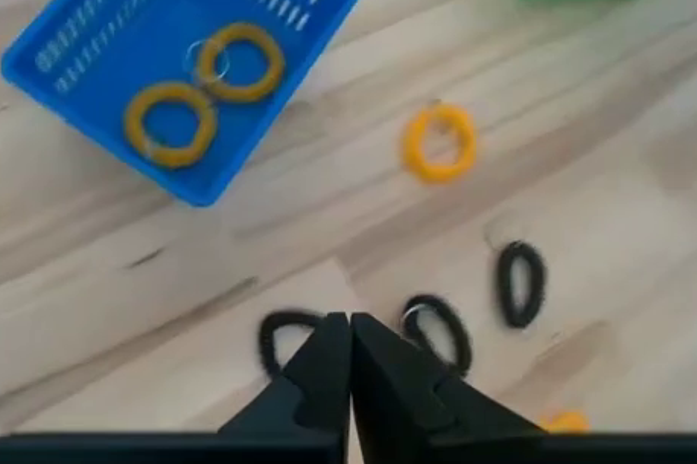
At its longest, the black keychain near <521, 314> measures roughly 5.9 centimetres.
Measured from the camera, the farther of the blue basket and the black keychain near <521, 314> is the black keychain.
